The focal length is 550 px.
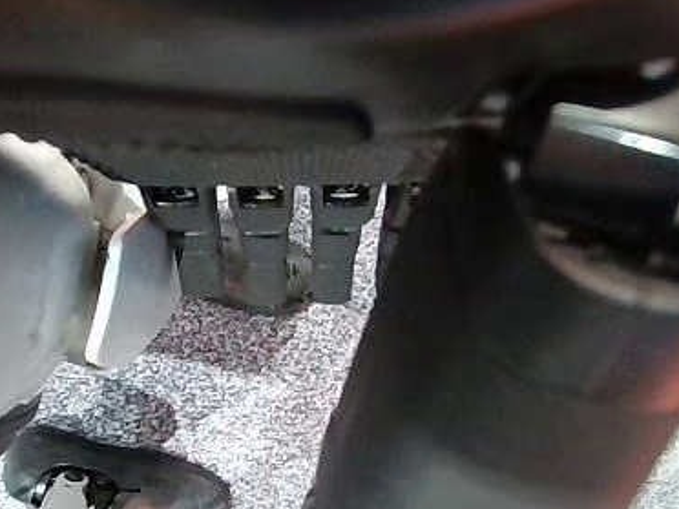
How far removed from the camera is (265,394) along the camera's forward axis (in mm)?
505

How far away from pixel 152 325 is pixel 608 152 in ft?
0.444

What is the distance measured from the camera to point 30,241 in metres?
0.103

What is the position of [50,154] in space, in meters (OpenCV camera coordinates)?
(-0.062, -0.021, 0.117)

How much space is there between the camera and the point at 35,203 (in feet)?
0.347

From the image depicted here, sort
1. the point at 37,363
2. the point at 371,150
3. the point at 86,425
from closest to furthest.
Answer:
1. the point at 371,150
2. the point at 37,363
3. the point at 86,425

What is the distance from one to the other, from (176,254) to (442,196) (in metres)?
0.111

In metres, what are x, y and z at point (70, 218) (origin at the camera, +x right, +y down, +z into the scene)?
(-0.059, -0.008, 0.119)

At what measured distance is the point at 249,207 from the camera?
0.440 ft

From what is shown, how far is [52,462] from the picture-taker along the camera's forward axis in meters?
0.439

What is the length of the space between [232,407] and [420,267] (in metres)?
0.473

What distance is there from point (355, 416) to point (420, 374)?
0.013 metres

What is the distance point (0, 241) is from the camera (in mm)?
94

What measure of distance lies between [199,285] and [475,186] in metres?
0.125

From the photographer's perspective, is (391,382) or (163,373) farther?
(163,373)

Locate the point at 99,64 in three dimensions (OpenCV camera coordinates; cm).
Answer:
(-2.3, -1.8, 5.4)

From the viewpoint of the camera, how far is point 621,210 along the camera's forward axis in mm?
57

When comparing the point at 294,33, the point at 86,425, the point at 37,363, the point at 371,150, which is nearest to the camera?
the point at 294,33

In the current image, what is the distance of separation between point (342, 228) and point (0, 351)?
8.1 centimetres

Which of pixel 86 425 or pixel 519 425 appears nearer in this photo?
pixel 519 425

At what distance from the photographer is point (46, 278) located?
0.111 metres

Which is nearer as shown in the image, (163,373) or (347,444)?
(347,444)

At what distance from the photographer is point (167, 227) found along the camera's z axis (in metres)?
0.143
